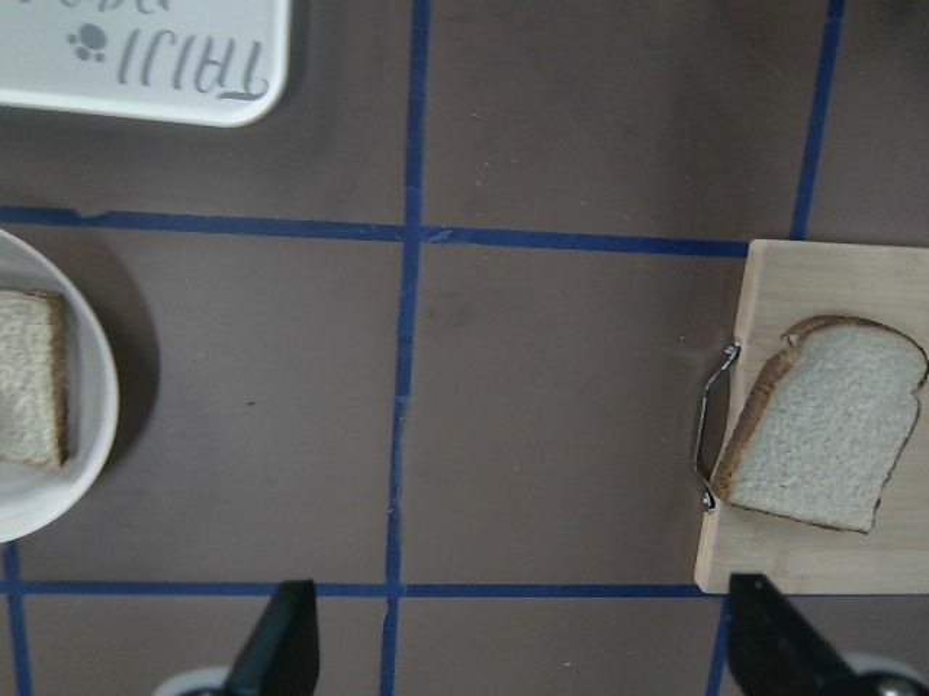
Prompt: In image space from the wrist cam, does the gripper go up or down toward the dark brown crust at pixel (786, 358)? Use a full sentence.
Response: Pointing the TCP at the dark brown crust at pixel (786, 358) means moving it in the image up.

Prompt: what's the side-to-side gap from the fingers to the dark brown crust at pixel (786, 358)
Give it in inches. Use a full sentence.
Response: The left-right offset of the dark brown crust at pixel (786, 358) with respect to the end effector is 7.1 in to the right.

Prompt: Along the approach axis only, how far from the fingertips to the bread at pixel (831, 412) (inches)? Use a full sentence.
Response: The remaining forward travel before the fingers are even with the bread at pixel (831, 412) is 10.2 in.

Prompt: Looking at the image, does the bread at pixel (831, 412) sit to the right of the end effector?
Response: yep

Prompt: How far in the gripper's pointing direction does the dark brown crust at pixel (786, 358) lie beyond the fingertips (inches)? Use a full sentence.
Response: Ignoring sideways offset, the dark brown crust at pixel (786, 358) is ahead of the fingertips along the gripper's pointing direction by 10.1 in.

